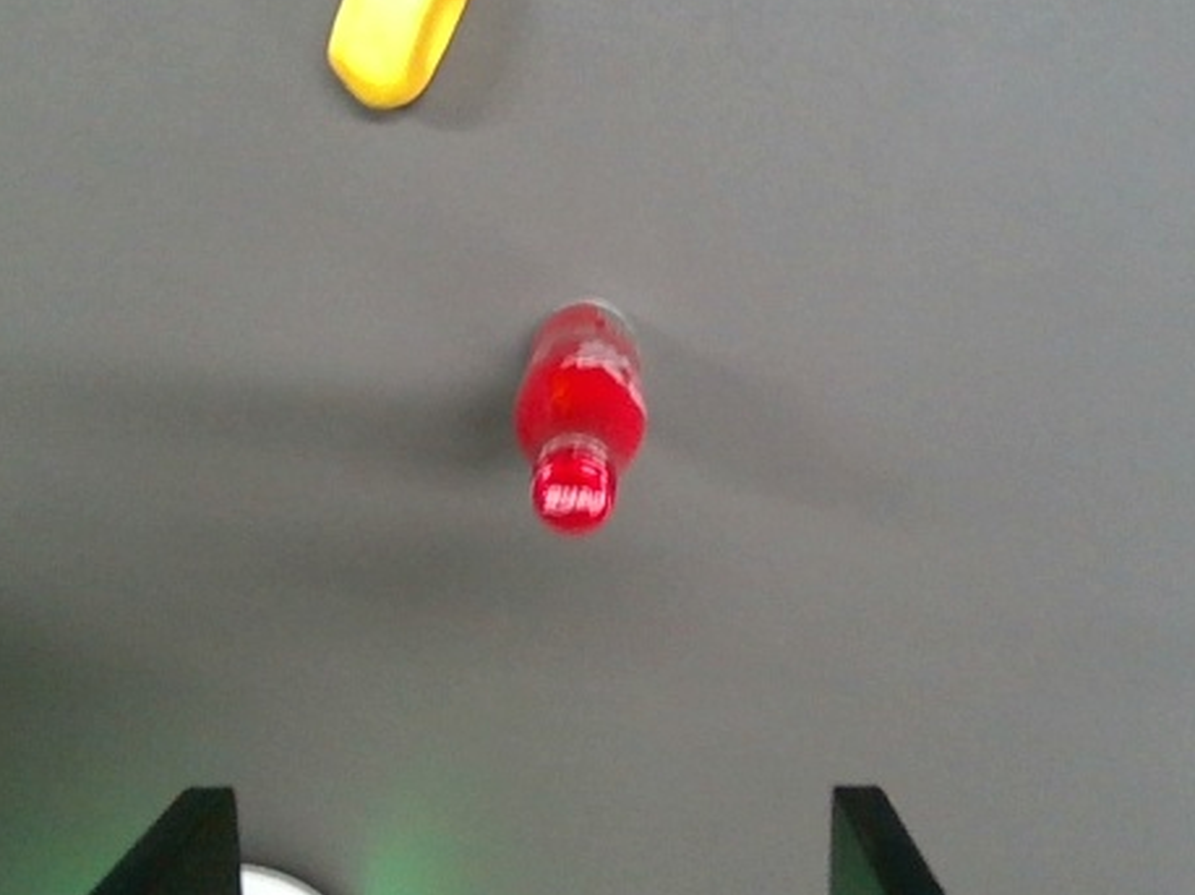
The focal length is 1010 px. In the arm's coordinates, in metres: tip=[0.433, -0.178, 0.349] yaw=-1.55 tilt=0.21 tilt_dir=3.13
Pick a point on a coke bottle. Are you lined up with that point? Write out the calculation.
Coke bottle: pixel (580, 410)
Where the gripper would land: (563, 402)
Error right in the image ≈ 0.006 m
Error up in the image ≈ -0.002 m
Image right, in the arm's axes = (cos(yaw), sin(yaw)) = (cos(-1.55), sin(-1.55)) = (0.021, -1.000)
Image up, in the arm's axes = (-sin(yaw), cos(yaw)) = (1.000, 0.021)
Move = error right × image right + error up × image up = 0.006 × (0.021, -1.000) + (-0.002) × (1.000, 0.021) = (-0.002, -0.006) m
Goal = tip + move = (0.433, -0.178) + (-0.002, -0.006) = (0.431, -0.184) m
Length of the move = √((-0.002)² + (-0.006)²) = 0.006 m
Lined up (within 0.02 m)? 0.006 < 0.02, so yes
